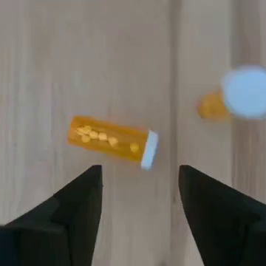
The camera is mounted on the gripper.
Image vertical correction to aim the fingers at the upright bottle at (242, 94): Up.
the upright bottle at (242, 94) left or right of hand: Right.
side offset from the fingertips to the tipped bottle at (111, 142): Left: 1.6 centimetres.
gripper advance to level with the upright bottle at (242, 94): 2.8 centimetres.
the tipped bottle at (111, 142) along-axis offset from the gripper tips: 6.3 centimetres.
